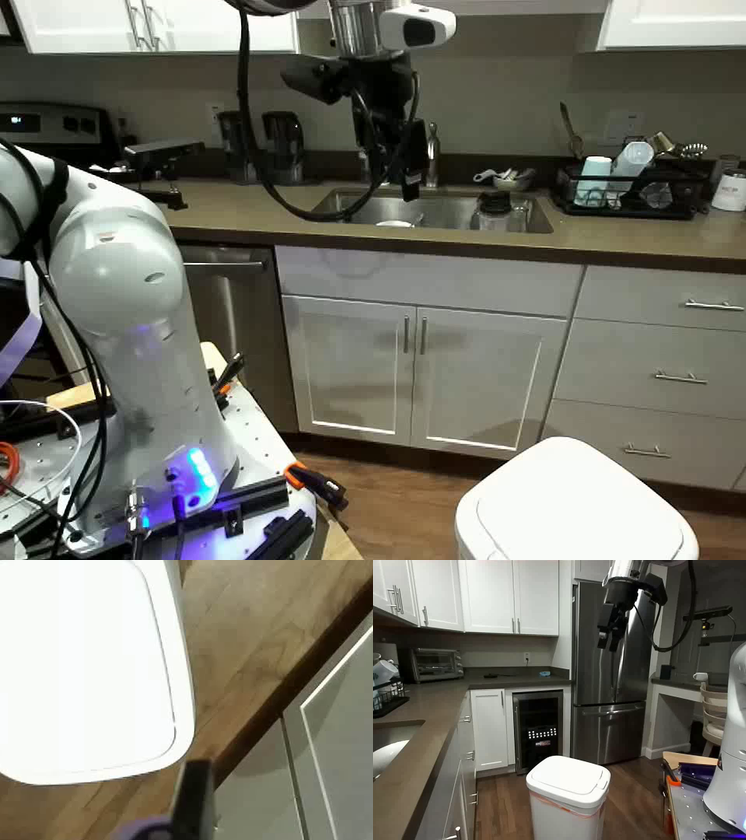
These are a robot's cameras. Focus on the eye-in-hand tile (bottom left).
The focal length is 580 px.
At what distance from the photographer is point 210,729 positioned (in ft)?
5.029

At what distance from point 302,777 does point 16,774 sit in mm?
520

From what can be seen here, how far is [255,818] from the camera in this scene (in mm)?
1213

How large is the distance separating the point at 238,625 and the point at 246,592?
0.265 ft

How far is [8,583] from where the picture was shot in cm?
75.5

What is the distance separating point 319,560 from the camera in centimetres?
130.7

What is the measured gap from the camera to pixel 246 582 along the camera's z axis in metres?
1.341

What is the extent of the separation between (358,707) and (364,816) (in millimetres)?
266

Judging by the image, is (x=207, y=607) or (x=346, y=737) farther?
(x=207, y=607)

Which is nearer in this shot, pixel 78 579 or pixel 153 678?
pixel 78 579

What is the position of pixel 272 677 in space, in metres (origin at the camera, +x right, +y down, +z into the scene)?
(0.217, -0.057, 1.452)

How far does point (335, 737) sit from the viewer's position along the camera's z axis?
1.077 meters

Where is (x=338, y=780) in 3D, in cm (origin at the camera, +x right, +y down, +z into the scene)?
(26.5, 13.9, 98.6)

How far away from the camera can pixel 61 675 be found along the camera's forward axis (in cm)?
81.8

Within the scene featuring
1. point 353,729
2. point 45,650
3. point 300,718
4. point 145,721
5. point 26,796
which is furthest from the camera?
point 26,796

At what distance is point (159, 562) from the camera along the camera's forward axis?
740 mm

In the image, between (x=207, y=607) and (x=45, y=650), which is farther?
(x=207, y=607)

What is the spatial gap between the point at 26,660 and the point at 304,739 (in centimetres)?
61.0

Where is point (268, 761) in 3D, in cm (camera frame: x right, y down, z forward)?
(18.7, 14.0, 131.2)

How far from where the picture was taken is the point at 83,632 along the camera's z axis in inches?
30.90

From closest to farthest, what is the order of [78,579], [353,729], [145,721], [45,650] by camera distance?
[78,579], [45,650], [145,721], [353,729]

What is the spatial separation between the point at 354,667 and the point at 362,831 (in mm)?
424

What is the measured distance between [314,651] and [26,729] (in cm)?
78.6
